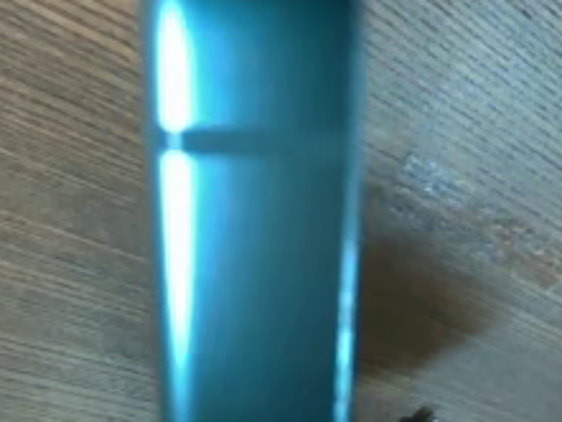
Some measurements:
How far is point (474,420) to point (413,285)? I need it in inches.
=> roughly 3.3 in
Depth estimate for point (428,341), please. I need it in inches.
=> Its depth is about 10.8 in.
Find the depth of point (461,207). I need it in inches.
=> Its depth is about 9.5 in.
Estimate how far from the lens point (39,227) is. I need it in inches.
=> The camera is 7.8 in from point (39,227).
